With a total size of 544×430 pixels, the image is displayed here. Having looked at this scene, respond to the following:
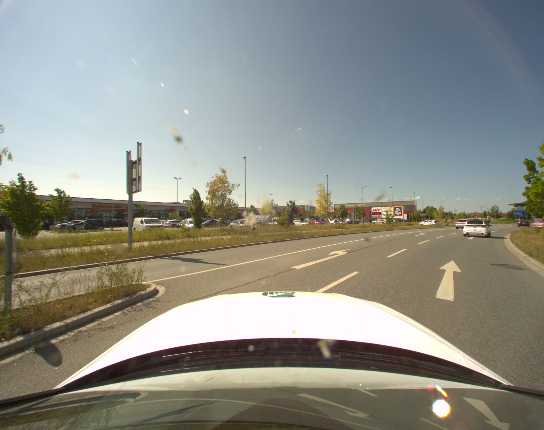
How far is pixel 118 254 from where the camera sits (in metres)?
8.48

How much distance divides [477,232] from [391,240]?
10034 mm

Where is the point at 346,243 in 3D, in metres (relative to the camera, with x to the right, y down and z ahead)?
(4.44, 1.64, 12.04)

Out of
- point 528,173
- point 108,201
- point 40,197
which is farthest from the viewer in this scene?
point 108,201

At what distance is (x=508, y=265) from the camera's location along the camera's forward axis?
20.7 ft

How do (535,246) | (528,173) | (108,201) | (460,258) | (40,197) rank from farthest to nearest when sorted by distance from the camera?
(108,201)
(528,173)
(40,197)
(535,246)
(460,258)

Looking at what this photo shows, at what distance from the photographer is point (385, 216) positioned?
42328 millimetres

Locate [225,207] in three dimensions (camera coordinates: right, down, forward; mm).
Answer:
(-4816, -750, 21529)

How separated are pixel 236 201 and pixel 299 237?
25.2ft

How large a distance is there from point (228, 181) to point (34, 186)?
1399 cm

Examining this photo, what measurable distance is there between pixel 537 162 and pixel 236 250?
17367mm

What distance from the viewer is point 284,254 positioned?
836 cm

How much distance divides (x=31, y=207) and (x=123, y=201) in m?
41.0

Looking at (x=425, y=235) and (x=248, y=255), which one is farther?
(x=425, y=235)

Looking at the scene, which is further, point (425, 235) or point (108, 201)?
point (108, 201)

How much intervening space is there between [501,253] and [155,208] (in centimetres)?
6949

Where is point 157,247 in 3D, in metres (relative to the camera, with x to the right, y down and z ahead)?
(-5.29, 1.49, 9.53)

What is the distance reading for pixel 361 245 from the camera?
1084 centimetres

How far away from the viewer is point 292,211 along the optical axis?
3550 centimetres

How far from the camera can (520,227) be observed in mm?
19463

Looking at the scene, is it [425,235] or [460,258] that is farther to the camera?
[425,235]

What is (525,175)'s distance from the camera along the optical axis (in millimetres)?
19234

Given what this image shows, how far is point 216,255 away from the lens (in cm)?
861
